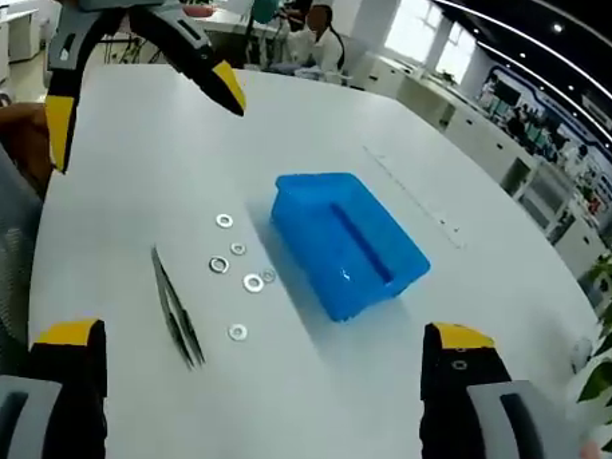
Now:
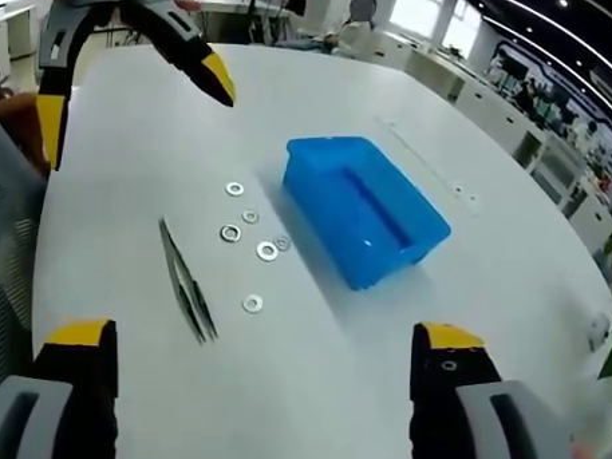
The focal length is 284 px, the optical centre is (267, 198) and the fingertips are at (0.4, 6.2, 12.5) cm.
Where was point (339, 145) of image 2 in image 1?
[326, 181]
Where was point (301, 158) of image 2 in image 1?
[289, 194]
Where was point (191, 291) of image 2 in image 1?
[181, 319]
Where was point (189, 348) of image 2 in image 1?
[178, 372]
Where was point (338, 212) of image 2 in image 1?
[322, 248]
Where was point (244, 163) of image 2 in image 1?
[234, 195]
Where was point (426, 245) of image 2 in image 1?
[406, 279]
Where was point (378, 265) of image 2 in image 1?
[358, 298]
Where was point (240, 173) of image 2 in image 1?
[230, 205]
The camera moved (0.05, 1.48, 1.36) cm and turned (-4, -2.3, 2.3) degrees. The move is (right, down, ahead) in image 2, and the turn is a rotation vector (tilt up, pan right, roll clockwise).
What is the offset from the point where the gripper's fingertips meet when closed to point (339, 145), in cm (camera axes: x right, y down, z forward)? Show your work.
Same point in image 1: (326, 181)
Lens distortion: too large to triangulate
Estimated depth ~ 33.2 cm
Right of the camera ~ 8.8 cm
Down from the camera ~ -6.5 cm
From the fingertips = (right, down, depth) - fingertips = (8.8, -6.5, 33.2) - (0.4, 6.2, 12.5) = (8.4, -12.7, 20.7) cm
Between the fingers? no
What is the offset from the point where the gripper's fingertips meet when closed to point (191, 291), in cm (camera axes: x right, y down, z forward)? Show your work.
Same point in image 1: (181, 319)
Lens distortion: too large to triangulate
Estimated depth ~ 20.9 cm
Right of the camera ~ -5.9 cm
Down from the camera ~ 7.3 cm
From the fingertips = (right, down, depth) - fingertips = (-5.9, 7.3, 20.9) - (0.4, 6.2, 12.5) = (-6.3, 1.1, 8.4) cm
Between the fingers? no
